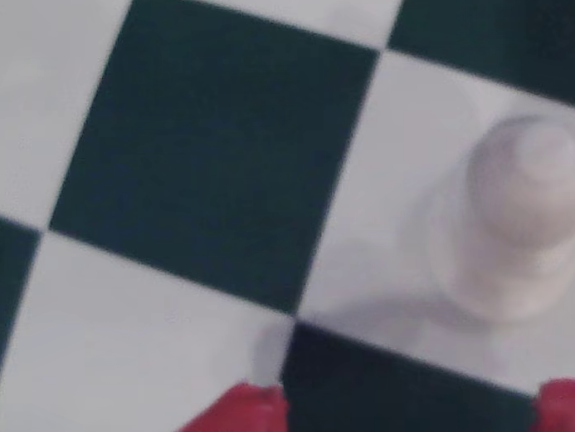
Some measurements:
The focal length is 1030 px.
Straight-line distance, the surface at (109, 390) to the surface at (45, 27)? No need to be exact. -> Roughly 2 in.
How far away from the viewer does the surface at (41, 40) sit? No need to be exact. -> Looks like 6 in.
Let me know whether the surface at (76, 275) is farther from the camera than 4.1 in. Write 1 for yes and 0 for no. -> 1
